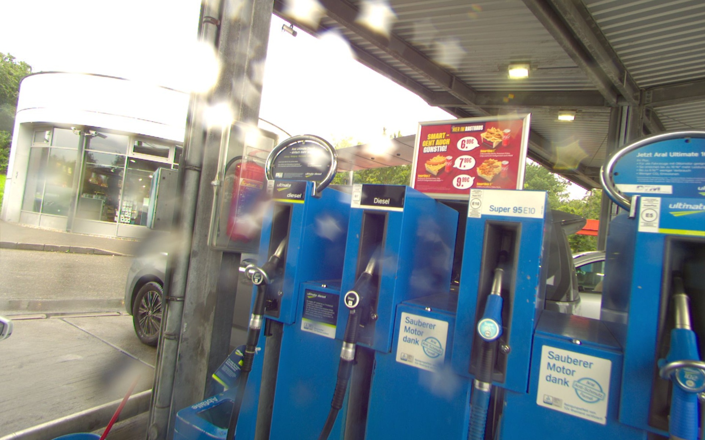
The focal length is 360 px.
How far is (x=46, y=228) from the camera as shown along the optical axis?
13.1m

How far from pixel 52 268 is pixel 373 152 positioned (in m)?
10.0

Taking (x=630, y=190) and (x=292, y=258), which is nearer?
(x=292, y=258)

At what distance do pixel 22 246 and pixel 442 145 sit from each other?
1120cm

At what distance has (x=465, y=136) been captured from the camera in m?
1.31

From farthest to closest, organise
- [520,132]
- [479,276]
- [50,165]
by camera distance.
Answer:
[50,165]
[479,276]
[520,132]

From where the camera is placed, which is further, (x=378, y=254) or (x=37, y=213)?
(x=37, y=213)

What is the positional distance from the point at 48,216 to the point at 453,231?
53.6 feet

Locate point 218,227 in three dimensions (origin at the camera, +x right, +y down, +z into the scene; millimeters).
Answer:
(-680, -10, 1817)

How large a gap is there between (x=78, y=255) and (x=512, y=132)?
10.9 metres

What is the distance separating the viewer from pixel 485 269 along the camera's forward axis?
84.0 inches

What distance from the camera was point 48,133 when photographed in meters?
14.5

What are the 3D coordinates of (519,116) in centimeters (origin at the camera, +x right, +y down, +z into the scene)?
(59, -39, 130)

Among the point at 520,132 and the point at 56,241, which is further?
the point at 56,241

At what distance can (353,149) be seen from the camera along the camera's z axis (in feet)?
45.5

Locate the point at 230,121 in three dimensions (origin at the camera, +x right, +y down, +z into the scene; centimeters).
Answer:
(-61, -51, 179)

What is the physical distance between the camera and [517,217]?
101 centimetres

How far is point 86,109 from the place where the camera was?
1260cm

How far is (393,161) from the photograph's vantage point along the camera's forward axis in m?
14.8

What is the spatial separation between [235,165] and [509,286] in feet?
5.70

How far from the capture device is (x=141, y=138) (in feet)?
43.3

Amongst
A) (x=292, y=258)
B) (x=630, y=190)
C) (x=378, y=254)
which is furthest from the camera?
(x=630, y=190)

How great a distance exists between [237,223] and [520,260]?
164 cm
